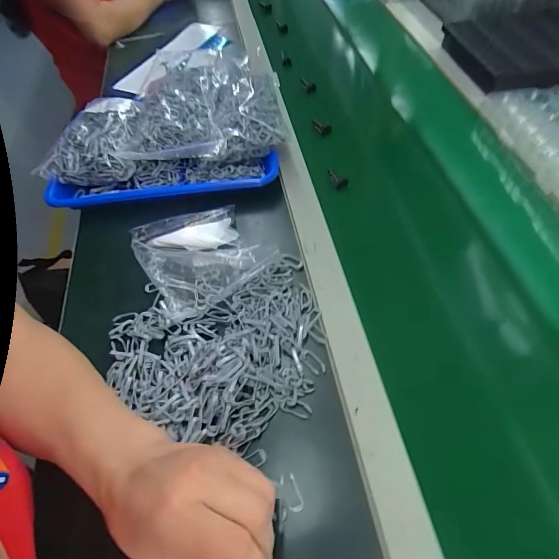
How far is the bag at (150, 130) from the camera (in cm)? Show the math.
Edge pixels: (35, 170), (284, 138)
Actual span ≈ 38.4 cm
Span in the image = √((284 - 35)² + (170 - 138)²) = 251 px
Focal length ≈ 370 px
Depth = focal length × actual span / span in the image = 370 × 38.4 / 251 = 56.6 cm
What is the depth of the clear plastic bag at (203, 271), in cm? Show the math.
Edge pixels: (162, 311), (276, 254)
Actual span ≈ 16.0 cm
Span in the image = √((276 - 162)² + (311 - 254)²) = 127 px
Depth = focal length × actual span / span in the image = 370 × 16.0 / 127 = 46.6 cm
